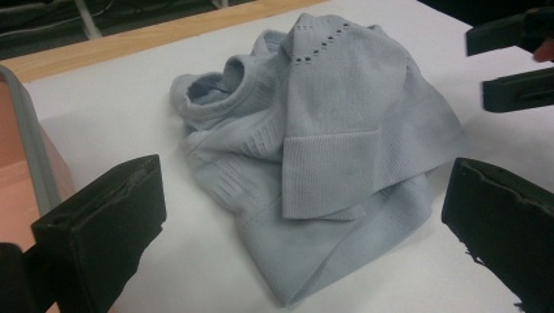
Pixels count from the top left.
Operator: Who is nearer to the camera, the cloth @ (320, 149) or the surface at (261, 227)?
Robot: Depth-wise, of the cloth @ (320, 149) and the surface at (261, 227), the nearer is the cloth @ (320, 149).
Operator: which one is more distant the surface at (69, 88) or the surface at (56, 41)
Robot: Depth comparison of the surface at (69, 88) and the surface at (56, 41): the farther is the surface at (56, 41).
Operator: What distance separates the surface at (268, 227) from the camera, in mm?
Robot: Measured from the camera, the surface at (268, 227) is 216 mm away.
